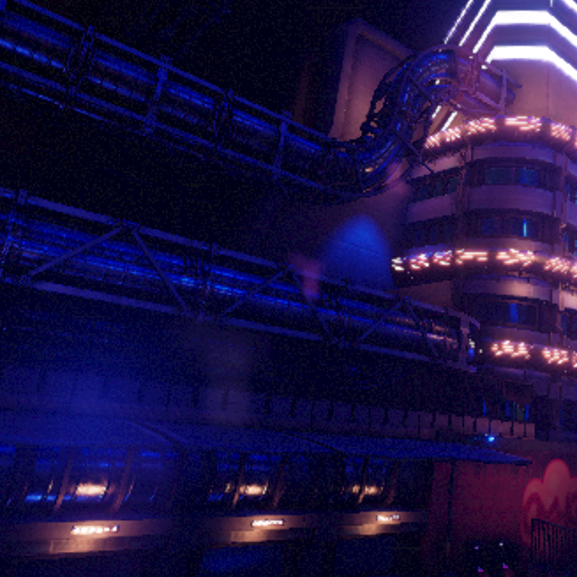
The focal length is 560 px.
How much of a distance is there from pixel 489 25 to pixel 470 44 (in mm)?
1716

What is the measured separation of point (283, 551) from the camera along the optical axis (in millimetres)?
20008

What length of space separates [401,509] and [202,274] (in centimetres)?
1203

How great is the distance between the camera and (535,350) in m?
26.9

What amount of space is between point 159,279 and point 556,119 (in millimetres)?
26193

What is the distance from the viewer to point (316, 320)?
18466 mm

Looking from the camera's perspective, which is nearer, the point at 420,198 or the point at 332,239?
the point at 332,239

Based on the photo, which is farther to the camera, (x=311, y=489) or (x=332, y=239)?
(x=332, y=239)

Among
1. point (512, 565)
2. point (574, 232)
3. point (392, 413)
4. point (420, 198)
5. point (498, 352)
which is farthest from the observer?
point (420, 198)

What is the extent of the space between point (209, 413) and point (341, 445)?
14.0 feet

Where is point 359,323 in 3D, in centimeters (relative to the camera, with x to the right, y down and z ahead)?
(250, 111, 1934)

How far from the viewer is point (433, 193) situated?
33.9 metres

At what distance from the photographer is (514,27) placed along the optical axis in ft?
104

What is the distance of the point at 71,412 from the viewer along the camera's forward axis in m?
16.0

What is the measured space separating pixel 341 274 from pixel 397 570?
595 inches

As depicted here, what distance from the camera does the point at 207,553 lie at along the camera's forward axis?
1863 cm

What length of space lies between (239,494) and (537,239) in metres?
20.1

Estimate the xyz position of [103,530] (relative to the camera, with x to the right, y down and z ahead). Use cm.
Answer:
(-461, 609, 1618)

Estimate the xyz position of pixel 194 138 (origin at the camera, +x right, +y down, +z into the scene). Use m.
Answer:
(-3.21, -5.40, 20.08)

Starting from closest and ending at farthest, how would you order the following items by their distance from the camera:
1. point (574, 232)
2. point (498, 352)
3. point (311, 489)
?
point (311, 489) < point (498, 352) < point (574, 232)

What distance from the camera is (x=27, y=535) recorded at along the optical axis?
50.3ft

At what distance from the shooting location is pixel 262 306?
1743cm

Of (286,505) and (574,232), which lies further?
(574,232)
